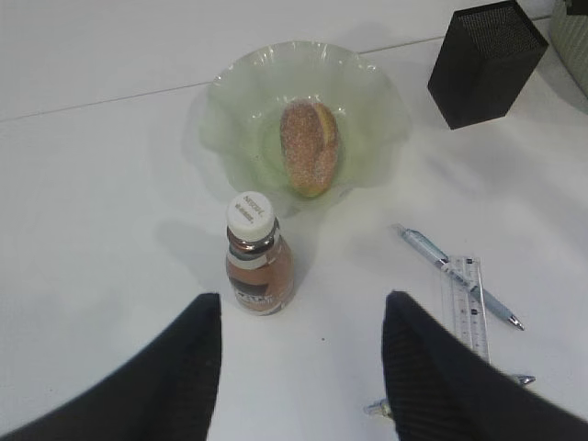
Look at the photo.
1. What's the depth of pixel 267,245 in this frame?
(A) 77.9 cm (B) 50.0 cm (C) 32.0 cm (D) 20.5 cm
C
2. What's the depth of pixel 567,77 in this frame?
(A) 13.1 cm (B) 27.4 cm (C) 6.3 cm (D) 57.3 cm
D
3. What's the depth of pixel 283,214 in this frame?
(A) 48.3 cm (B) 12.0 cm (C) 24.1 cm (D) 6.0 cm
A
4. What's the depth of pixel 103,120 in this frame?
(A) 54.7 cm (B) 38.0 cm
A
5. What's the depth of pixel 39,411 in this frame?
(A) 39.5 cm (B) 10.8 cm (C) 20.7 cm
A
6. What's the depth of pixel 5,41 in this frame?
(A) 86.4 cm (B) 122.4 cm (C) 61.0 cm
C
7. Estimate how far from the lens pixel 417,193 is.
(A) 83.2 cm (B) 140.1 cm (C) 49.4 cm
C
